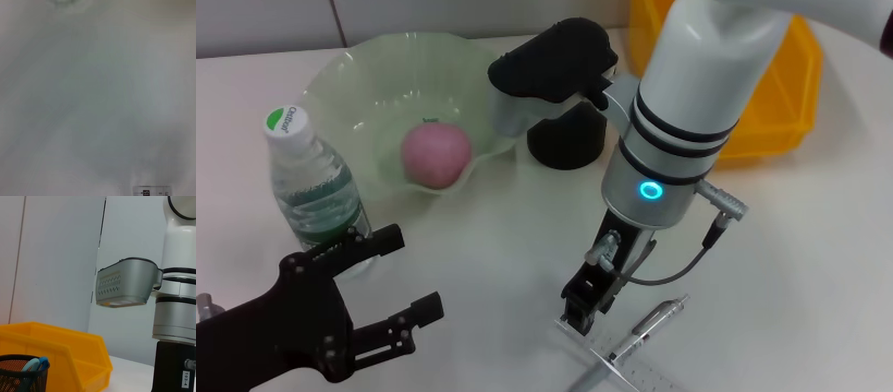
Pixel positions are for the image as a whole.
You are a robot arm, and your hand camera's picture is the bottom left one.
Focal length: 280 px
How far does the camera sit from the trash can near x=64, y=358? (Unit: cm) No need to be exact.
46 centimetres.
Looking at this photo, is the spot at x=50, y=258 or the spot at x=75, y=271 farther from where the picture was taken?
The spot at x=75, y=271.
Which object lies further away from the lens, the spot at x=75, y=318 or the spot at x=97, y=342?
The spot at x=75, y=318.
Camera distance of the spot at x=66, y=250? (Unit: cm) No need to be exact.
79 centimetres.
